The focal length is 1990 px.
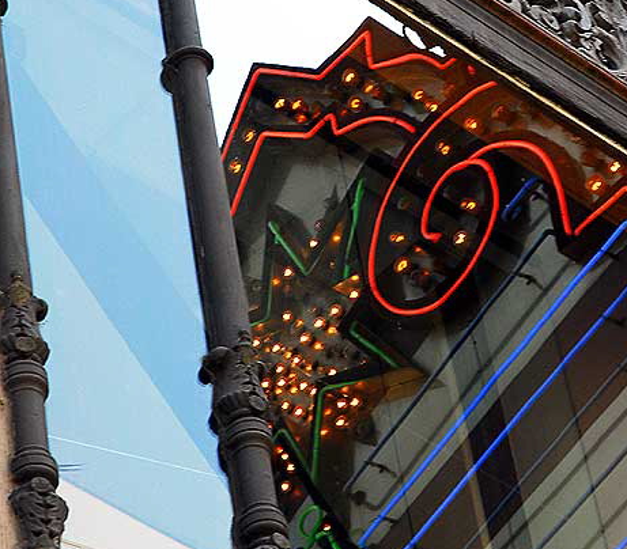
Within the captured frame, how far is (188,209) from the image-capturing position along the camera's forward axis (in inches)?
223

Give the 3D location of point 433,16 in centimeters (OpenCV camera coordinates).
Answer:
(44, -96, 739)

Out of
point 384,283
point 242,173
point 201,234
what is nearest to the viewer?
point 201,234

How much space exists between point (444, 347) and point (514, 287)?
0.46 meters

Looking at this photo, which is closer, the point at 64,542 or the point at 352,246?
the point at 64,542

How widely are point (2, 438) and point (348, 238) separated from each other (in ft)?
14.8

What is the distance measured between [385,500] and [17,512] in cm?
468

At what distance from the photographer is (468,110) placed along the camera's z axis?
8.10 m

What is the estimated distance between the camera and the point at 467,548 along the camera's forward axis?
9118mm

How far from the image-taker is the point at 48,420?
4893 mm

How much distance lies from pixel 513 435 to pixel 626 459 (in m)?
0.55

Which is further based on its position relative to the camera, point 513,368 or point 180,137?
point 513,368

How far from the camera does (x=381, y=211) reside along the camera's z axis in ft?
29.6

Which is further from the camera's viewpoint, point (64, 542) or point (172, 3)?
point (172, 3)

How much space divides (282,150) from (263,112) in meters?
0.76

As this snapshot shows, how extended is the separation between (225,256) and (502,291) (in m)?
3.82

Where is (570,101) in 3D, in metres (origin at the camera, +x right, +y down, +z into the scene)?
(1.01, -0.68, 7.79)

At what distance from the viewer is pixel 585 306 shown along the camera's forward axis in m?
8.95

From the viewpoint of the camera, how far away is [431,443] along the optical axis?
9.22 m

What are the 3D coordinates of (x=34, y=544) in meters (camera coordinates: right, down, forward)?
(-0.64, 0.62, 4.54)

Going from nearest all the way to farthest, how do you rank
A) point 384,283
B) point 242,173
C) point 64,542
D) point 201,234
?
point 64,542, point 201,234, point 242,173, point 384,283

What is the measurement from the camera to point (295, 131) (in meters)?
8.67

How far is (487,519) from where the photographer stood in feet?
29.8
